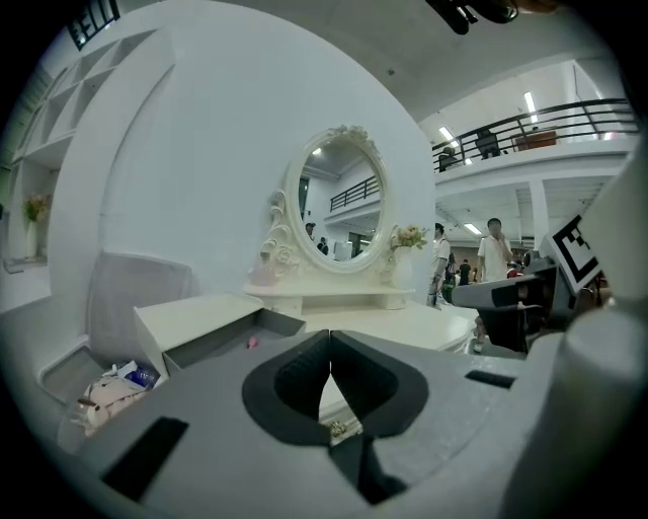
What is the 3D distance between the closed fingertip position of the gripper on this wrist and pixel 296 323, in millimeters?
244

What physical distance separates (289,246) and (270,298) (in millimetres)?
204

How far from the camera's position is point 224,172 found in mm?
456

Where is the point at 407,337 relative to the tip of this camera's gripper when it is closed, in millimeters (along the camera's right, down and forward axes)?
(232, 182, 280)

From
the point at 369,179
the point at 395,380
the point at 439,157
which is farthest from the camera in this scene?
the point at 439,157

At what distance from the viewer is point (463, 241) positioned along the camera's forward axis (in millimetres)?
4297

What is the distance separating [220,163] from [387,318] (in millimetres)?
852

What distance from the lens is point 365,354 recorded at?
0.068 metres

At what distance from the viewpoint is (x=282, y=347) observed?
7.3cm

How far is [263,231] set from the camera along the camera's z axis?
1.768 feet

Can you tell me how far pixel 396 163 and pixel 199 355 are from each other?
114.3 cm

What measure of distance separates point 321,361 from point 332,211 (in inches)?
24.23

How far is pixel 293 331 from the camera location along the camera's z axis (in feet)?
1.053

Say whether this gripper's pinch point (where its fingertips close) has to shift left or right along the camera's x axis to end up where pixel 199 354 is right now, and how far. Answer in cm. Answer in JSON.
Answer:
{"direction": "left", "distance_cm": 21.3}

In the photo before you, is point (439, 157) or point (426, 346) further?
point (439, 157)

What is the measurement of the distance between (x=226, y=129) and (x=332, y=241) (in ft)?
2.117

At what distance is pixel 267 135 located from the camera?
0.501 meters

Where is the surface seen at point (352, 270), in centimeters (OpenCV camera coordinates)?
(11.6, 5.5, 65.3)

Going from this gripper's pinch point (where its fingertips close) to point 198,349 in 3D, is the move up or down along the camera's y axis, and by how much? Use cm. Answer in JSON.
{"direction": "down", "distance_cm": 9.3}

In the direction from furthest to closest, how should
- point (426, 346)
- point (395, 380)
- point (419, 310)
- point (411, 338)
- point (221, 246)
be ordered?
point (419, 310), point (221, 246), point (411, 338), point (426, 346), point (395, 380)

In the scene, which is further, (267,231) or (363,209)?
(363,209)

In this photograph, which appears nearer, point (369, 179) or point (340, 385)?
point (340, 385)

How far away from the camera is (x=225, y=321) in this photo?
0.232 meters

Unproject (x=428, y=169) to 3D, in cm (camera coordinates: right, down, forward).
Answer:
(80.2, -68.7, 96.5)

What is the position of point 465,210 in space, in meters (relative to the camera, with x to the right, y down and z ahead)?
(3.749, -1.274, 3.176)

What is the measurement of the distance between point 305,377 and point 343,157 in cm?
79.0

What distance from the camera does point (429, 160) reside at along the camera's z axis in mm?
978
